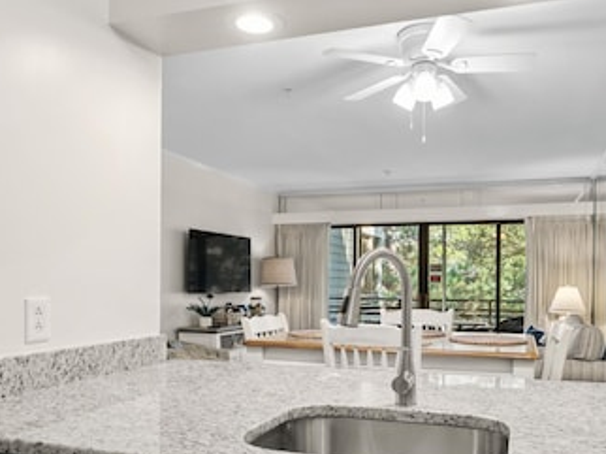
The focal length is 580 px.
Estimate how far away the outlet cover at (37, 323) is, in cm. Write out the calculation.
Edge pixels: (37, 296), (37, 343)
Actual size: about 12.3 cm
Size in pixels = 343 - 296 = 47 px
Distance from the camera = focal length * actual size / size in pixels = 580 * 12.3 / 47 = 151.8 cm
